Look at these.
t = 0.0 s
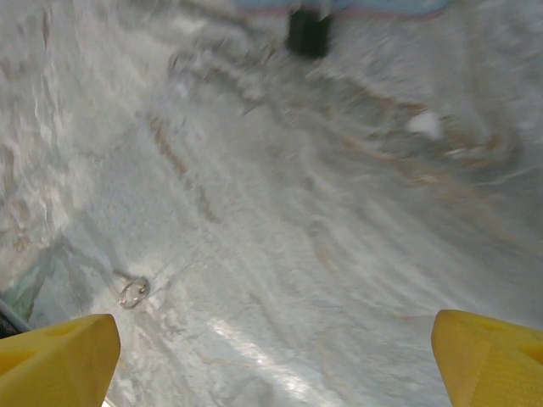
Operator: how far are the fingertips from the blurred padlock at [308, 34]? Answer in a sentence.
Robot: I estimate 21.5 cm.
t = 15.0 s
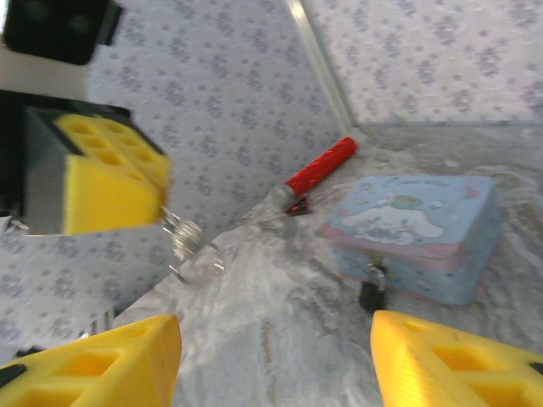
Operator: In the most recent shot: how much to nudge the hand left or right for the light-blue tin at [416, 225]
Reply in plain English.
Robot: Roughly 15.2 cm to the right for the light-blue tin at [416, 225].
